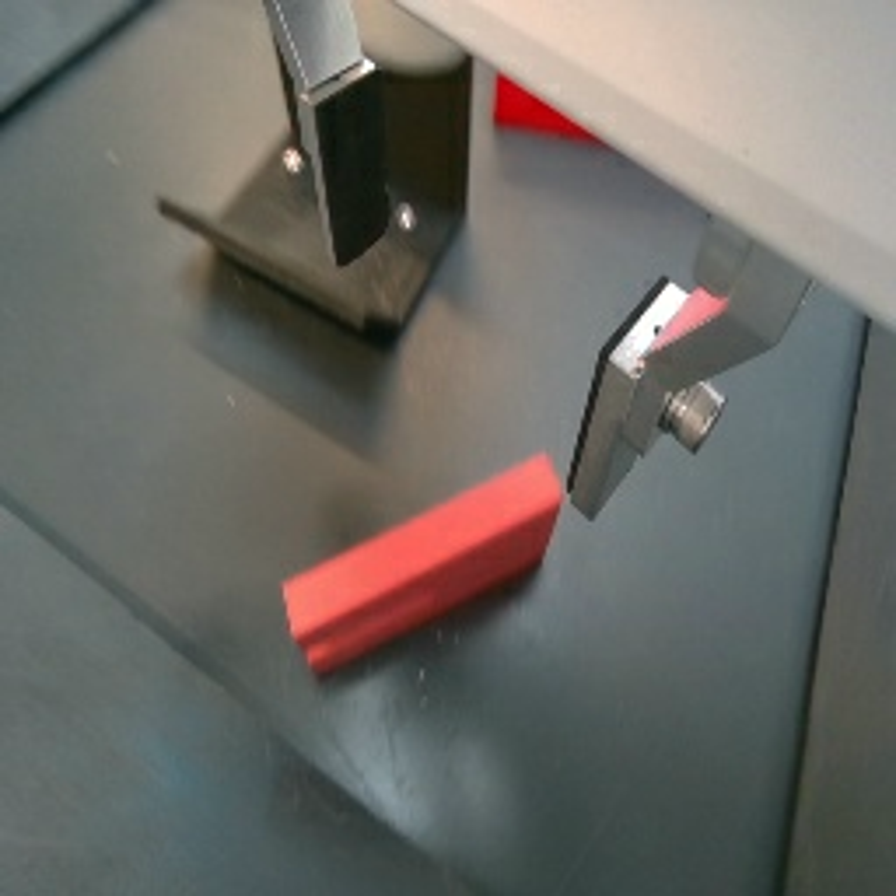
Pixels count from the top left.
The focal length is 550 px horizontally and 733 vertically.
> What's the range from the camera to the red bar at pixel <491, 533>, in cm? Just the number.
19.2
